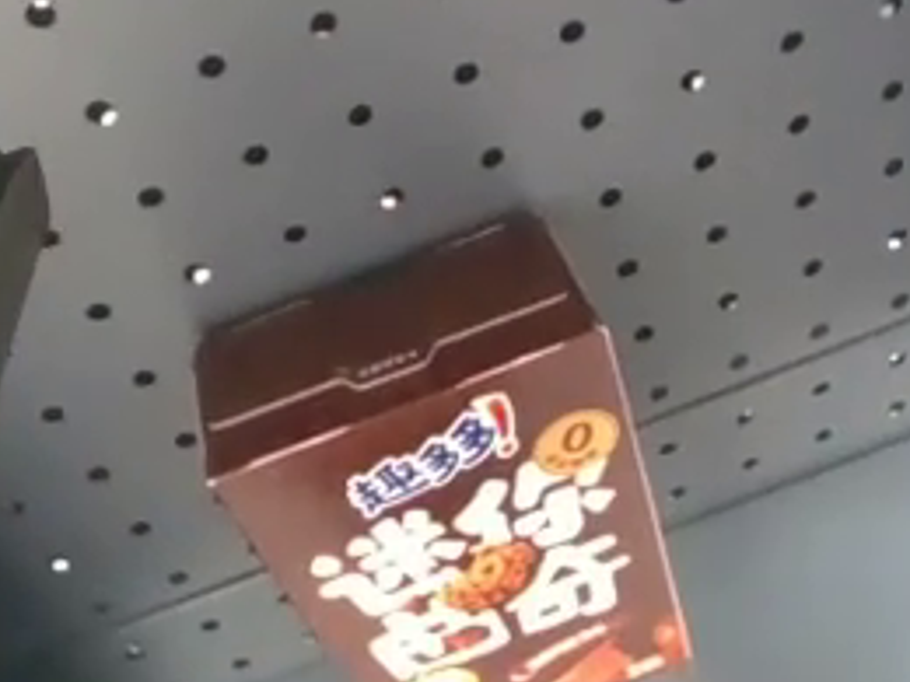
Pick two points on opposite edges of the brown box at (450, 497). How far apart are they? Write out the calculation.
Actual size ~ 8.7 cm
Opposite edges: (270, 566), (627, 430)
Apparent size = sqrt((627 - 270)**2 + (566 - 430)**2) = 382 px
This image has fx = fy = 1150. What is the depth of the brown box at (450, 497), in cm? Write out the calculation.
Depth = focal length * actual size / apparent size = 1150 * 8.7 / 382 = 26.2 cm
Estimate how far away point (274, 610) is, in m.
0.35
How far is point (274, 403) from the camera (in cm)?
25.1
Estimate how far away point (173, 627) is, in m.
0.34
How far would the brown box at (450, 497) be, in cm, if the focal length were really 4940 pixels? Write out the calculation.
Depth = focal length * actual size / apparent size = 4940 * 8.7 / 382 = 112.5 cm
